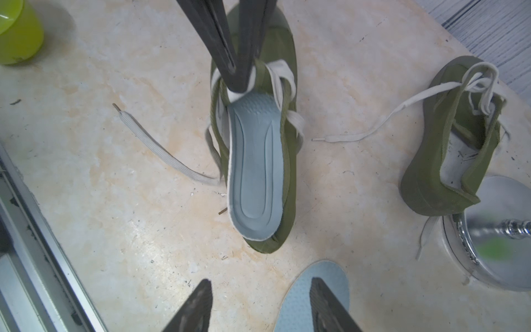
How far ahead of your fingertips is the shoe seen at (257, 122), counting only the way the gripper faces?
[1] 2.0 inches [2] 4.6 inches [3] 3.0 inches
2
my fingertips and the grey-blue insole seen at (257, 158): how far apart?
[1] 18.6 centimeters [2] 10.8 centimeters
2
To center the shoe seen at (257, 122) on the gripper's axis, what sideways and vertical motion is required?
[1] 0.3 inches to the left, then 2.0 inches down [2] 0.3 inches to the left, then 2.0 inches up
2
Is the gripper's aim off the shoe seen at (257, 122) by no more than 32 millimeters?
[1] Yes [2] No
2
